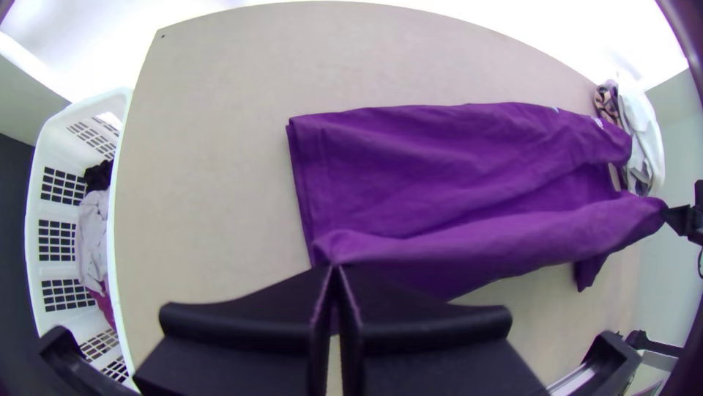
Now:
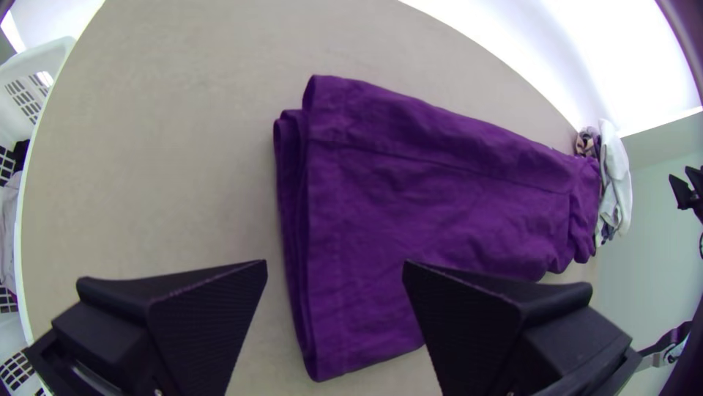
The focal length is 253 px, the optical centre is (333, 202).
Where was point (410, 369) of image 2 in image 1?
hidden
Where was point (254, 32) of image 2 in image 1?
[265, 64]
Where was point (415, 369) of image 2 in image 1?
hidden
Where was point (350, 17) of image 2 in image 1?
[336, 32]
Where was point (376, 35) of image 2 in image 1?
[358, 41]
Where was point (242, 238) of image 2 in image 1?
[274, 204]
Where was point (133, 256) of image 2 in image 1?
[204, 224]
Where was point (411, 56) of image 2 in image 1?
[391, 51]
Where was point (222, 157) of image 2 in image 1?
[257, 154]
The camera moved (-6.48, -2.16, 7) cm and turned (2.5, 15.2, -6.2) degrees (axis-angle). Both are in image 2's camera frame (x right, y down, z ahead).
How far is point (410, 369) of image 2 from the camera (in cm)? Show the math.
Same point in image 1: hidden, so can't triangulate
Estimated depth ≈ 18.2 cm
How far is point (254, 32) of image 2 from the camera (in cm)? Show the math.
Same point in image 1: (265, 64)
Lens distortion: too large to triangulate
Estimated depth ≈ 17.5 cm
